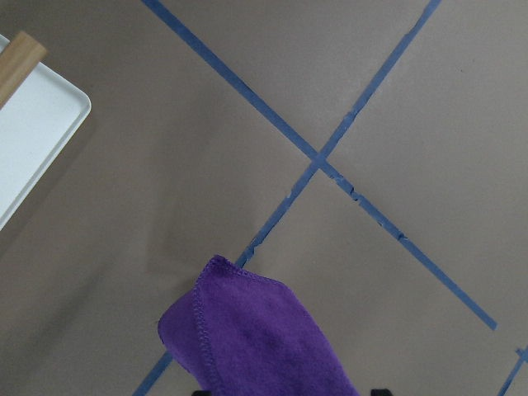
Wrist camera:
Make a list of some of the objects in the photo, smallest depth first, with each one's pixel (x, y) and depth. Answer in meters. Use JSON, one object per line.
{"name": "wooden block", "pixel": [18, 59], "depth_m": 0.193}
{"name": "white tray", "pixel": [46, 110], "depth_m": 0.290}

